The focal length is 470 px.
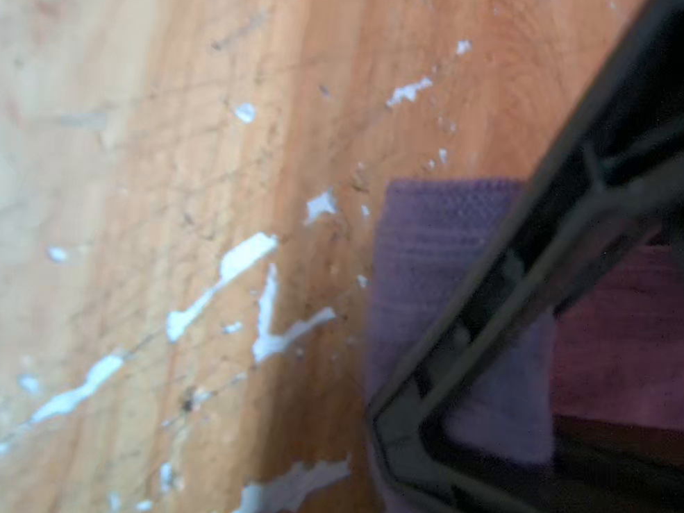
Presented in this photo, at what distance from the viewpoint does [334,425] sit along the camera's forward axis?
0.317 feet

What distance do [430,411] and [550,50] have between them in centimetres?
9.6

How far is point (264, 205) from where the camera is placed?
9.2cm

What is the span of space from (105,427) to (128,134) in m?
0.044

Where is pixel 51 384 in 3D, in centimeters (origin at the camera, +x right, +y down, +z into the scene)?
(-4.2, 1.8, 8.2)

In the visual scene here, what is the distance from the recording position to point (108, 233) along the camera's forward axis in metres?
0.084

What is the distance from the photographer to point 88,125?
8.4 cm

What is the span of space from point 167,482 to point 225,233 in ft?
0.133

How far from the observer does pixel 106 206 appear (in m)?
0.084

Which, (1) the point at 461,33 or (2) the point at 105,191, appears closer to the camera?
(2) the point at 105,191

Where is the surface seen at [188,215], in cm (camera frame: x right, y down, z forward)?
(-2.5, -0.6, 8.8)

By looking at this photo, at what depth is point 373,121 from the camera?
0.099m

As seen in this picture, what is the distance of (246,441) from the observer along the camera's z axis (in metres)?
0.091

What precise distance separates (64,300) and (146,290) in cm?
1.1

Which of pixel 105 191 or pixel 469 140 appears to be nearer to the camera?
pixel 105 191

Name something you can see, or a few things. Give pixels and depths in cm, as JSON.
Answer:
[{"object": "wooden table", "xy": [84, 225], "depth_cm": 8.3}]

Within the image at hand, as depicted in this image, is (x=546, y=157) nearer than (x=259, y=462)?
Yes

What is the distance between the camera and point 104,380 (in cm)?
8.4
